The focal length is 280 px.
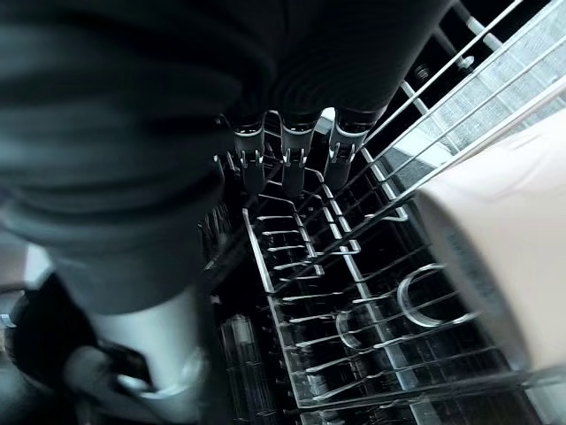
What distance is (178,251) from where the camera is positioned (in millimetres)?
61

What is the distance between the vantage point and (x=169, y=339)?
0.232 feet

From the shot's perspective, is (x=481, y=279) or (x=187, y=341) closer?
(x=187, y=341)

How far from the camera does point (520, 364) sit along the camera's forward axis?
102 millimetres

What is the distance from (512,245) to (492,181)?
23 millimetres

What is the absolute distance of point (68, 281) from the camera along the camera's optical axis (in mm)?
62

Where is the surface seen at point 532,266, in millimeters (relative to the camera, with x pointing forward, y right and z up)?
(89, 85, -12)

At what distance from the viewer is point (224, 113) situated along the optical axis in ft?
0.21

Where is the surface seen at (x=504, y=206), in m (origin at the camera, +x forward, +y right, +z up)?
(0.094, 0.079, 0.007)

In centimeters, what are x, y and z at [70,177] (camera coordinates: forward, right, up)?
(4.5, -3.2, 0.8)

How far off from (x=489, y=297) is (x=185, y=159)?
114mm

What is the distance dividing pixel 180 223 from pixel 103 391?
5.4 centimetres

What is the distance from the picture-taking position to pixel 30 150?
0.04 meters

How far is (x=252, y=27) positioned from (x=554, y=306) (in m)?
0.12

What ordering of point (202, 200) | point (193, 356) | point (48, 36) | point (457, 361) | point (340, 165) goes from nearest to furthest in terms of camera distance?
point (48, 36) < point (202, 200) < point (193, 356) < point (340, 165) < point (457, 361)

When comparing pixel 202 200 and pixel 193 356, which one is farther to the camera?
pixel 193 356

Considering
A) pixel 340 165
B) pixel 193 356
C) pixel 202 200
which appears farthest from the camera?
pixel 340 165

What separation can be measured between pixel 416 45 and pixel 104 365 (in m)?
0.11

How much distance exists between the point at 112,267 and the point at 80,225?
1.2cm

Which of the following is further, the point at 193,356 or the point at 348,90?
the point at 193,356

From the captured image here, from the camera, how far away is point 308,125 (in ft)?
0.43

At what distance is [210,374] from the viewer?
10.8cm

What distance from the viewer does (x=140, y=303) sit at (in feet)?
0.21
